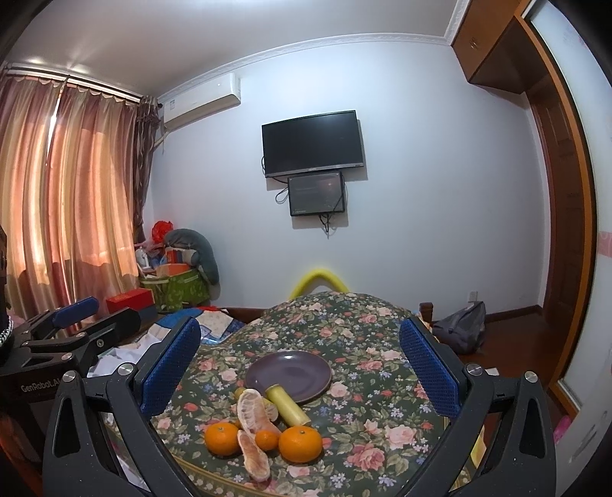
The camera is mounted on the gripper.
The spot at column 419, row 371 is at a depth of 9 cm.
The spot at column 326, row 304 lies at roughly 89 cm from the camera.
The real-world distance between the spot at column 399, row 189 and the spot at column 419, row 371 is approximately 167 cm.
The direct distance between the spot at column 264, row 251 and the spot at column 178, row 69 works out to 196 cm.
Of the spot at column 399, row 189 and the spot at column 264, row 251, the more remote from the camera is the spot at column 264, row 251.
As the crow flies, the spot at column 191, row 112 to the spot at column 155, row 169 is 73 cm.
